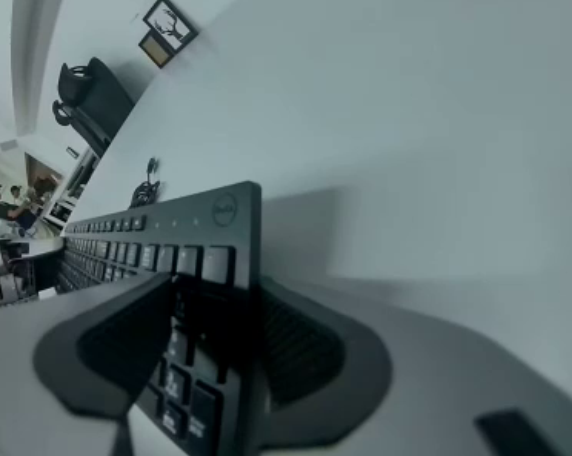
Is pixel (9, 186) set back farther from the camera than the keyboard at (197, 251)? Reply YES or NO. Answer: YES
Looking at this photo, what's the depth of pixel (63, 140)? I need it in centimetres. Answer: around 157.3 centimetres
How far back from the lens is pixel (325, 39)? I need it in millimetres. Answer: around 169 millimetres
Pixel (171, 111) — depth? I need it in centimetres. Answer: around 34.3 centimetres
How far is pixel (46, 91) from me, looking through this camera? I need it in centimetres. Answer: around 91.3 centimetres
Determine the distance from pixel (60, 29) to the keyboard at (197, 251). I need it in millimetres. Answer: around 1466 millimetres
